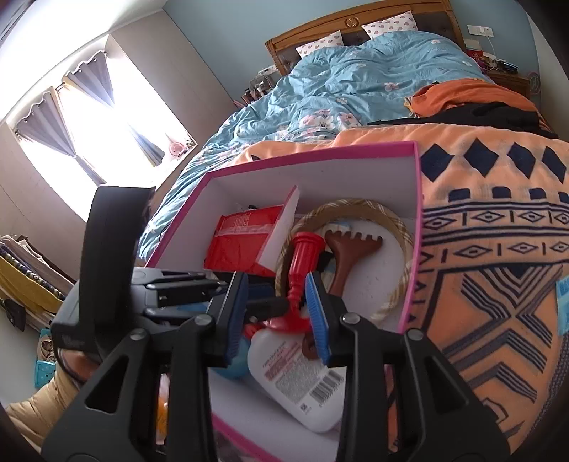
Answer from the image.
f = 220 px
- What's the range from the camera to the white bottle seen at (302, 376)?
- The white bottle seen at (302, 376) sits about 0.149 m away.
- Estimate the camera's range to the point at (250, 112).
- Estimated at 1.302 m.
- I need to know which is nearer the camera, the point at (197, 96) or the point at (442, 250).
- The point at (442, 250) is closest.
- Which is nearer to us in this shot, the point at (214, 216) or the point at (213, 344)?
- The point at (213, 344) sits closer.
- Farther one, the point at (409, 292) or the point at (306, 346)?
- Farther: the point at (306, 346)
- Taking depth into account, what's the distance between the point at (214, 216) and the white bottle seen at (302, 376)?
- It comes to 0.265 m.
